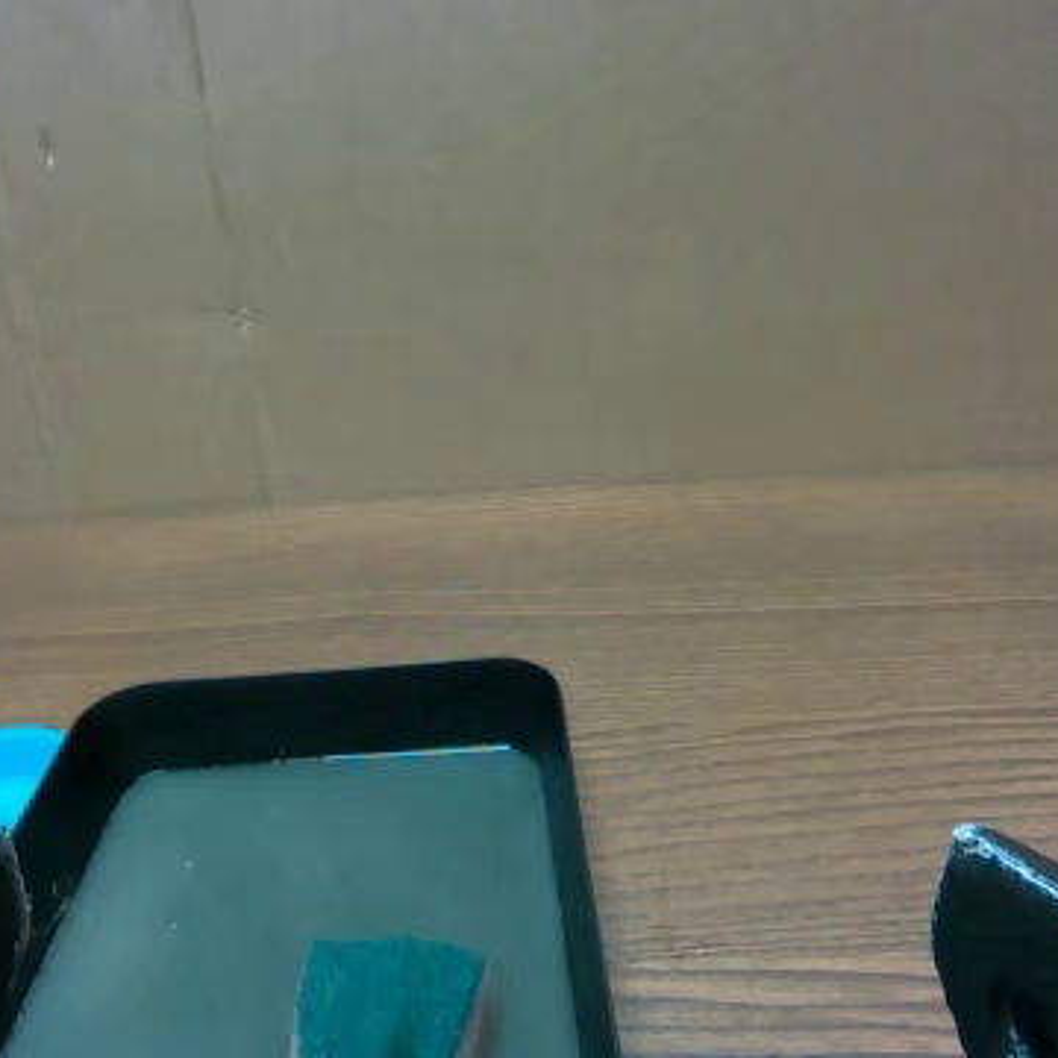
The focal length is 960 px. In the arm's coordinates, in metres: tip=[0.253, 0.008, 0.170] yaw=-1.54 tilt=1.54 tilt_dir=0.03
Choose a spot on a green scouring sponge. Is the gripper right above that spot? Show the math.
Green scouring sponge: pixel (386, 988)
Spot straight below the gripper: below the image
Gap right in the image ≈ -0.036 m
Gap up in the image ≈ 0.106 m
Image right, in the arm's axes = (cos(yaw), sin(yaw)) = (cos(-1.54), sin(-1.54)) = (0.031, -1.000)
Image up, in the arm's axes = (-sin(yaw), cos(yaw)) = (1.000, 0.031)
Move = gap right · image right + gap up · image up = -0.036 · (0.031, -1.000) + 0.106 · (1.000, 0.031) = (0.105, 0.039) m
Goal = tip + move = (0.253, 0.008) + (0.105, 0.039) = (0.358, 0.047) m
Length of the move = √(0.105² + 0.039²) = 0.112 m
Lined up (within 0.02 m)? 0.112 ≥ 0.02, so no
